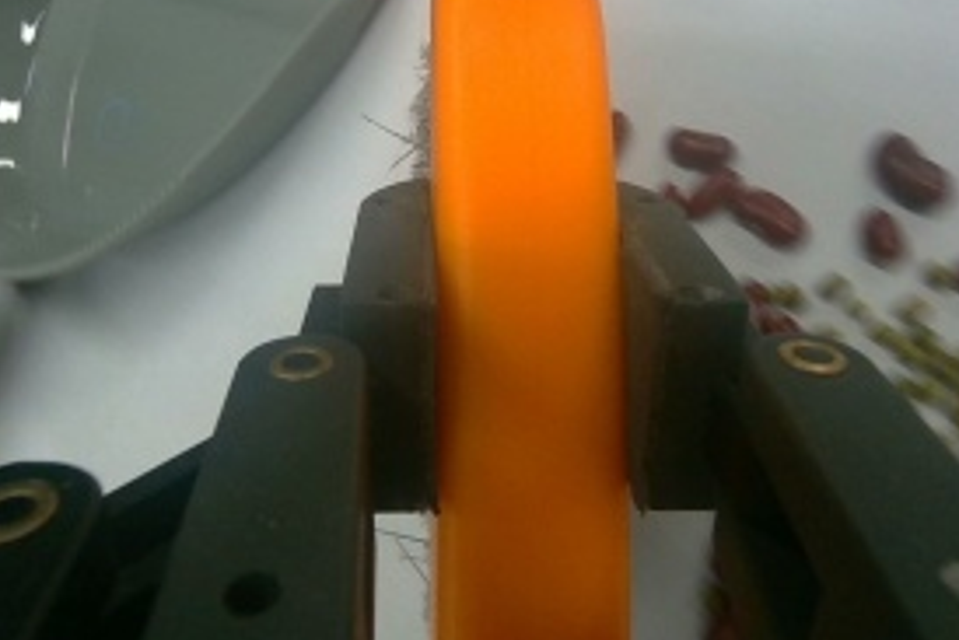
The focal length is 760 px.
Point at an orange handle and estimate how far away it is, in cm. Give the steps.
Location: (533, 494)
Edge pixels: (439, 252), (618, 251)
Size in pixels = sqrt((618 - 439)^2 + (252 - 251)^2) = 179 px
Real size: about 2.0 cm
Distance from the camera = focal length * real size / size in pixels = 760 * 2.0 / 179 = 8.5 cm
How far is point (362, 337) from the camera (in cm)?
7.8
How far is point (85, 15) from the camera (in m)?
0.293
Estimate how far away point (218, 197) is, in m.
0.237
